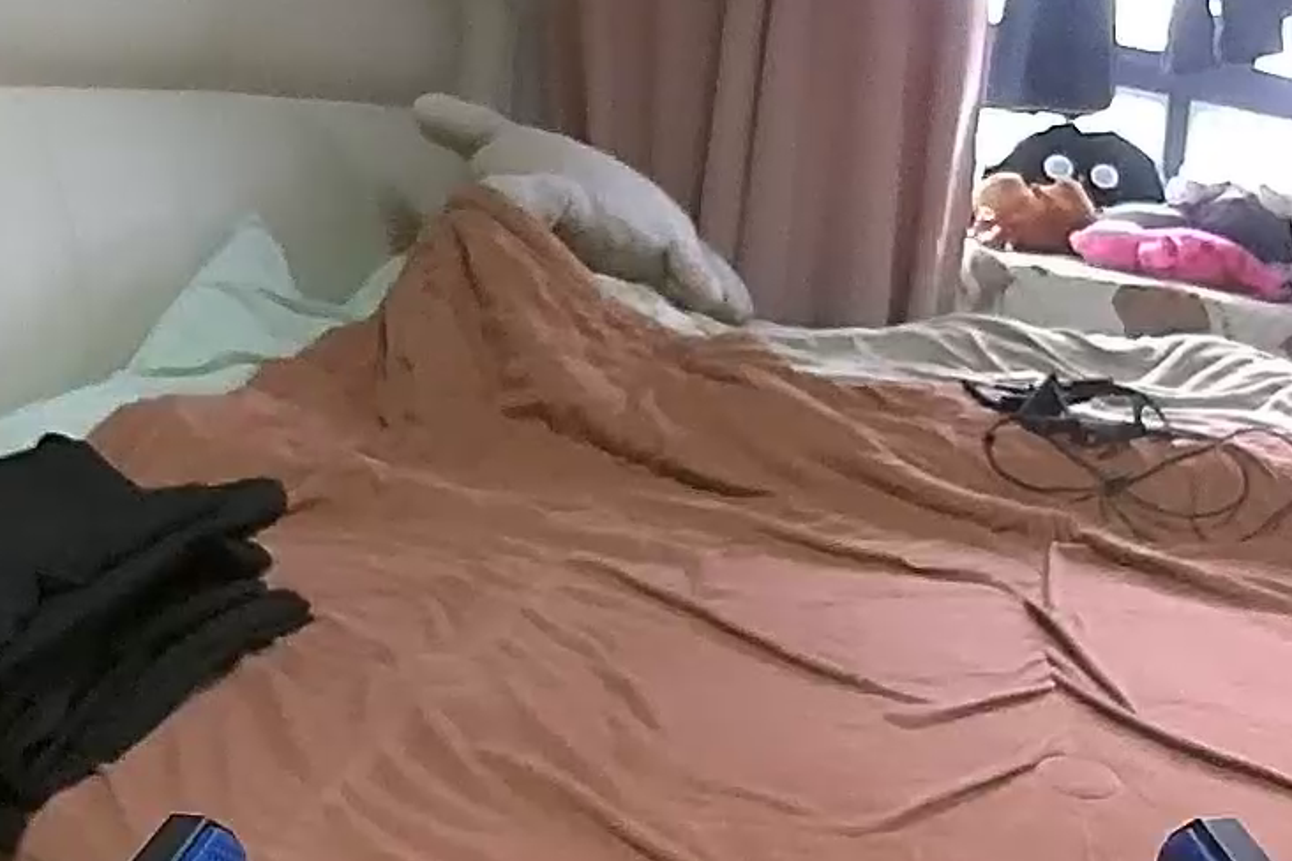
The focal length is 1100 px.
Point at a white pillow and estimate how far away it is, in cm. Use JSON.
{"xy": [611, 216], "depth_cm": 145.2}
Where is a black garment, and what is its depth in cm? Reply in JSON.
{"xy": [1052, 57], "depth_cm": 212.6}
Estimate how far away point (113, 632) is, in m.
0.575
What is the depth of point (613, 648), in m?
0.746
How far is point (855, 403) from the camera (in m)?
1.285
